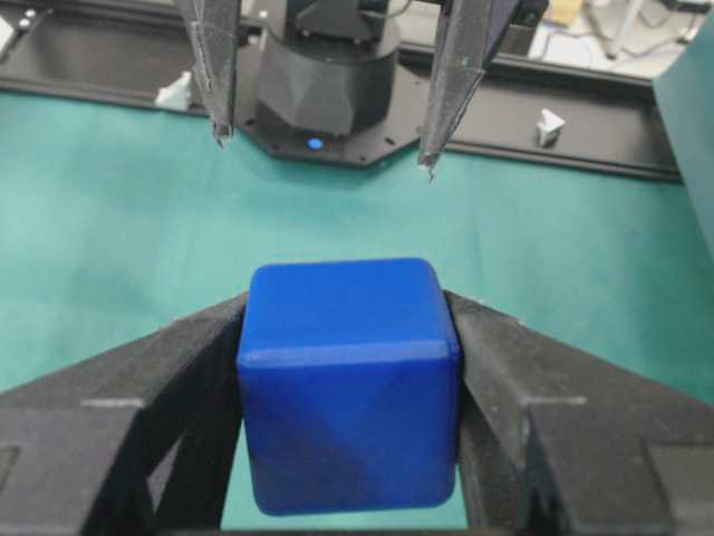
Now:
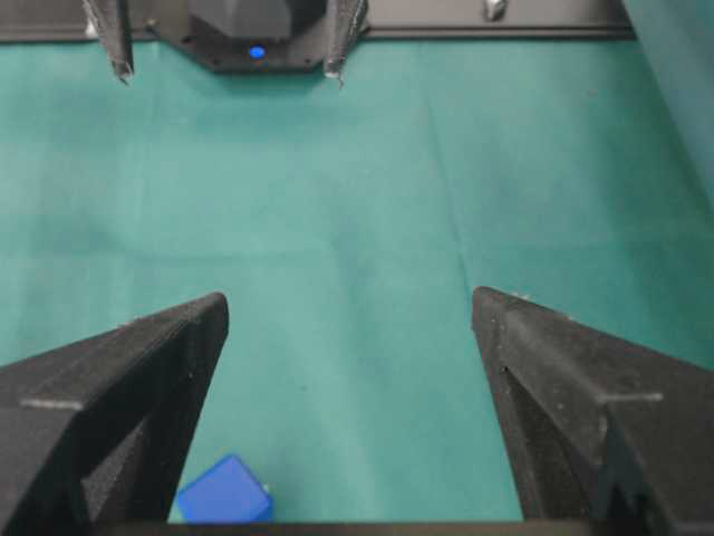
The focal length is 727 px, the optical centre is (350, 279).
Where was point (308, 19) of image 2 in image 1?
[370, 119]
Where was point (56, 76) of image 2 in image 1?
[119, 138]
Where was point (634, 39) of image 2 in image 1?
[680, 184]
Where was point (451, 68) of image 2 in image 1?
[499, 185]
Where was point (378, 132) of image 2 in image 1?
[422, 236]
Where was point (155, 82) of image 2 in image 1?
[213, 157]
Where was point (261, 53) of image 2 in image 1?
[319, 145]
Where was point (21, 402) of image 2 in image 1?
on the gripper
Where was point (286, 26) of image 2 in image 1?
[347, 123]
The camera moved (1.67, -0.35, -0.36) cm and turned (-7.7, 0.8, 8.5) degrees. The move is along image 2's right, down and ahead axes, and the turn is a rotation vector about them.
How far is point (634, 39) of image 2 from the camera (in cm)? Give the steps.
Same point in image 1: (680, 184)
Lens distortion: small
With the camera's turn undone = (680, 184) rotated by (7.7, -0.8, -8.5) degrees = (653, 35)
Shift in x = 653 - 634 = 19 px
Pixels from centre = 653 - 350 = 303 px
Depth = (focal length * move right - pixels from centre * move ahead) / shift = (727 * 1.67 - 303 * (-0.36)) / 19 = (1214.09 - (-109.08)) / 19 = 1323.17 / 19 = 69.6 cm
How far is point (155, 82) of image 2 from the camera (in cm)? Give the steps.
Same point in image 1: (213, 157)
Lens distortion: small
With the camera's turn undone = (213, 157) rotated by (7.7, -0.8, -8.5) degrees = (174, 77)
Shift in x = 174 - 155 = 19 px
Pixels from centre = 174 - 350 = -176 px
Depth = (focal length * move right - pixels from centre * move ahead) / shift = (727 * 1.67 - (-176) * (-0.36)) / 19 = (1214.09 - 63.36) / 19 = 1150.73 / 19 = 60.6 cm
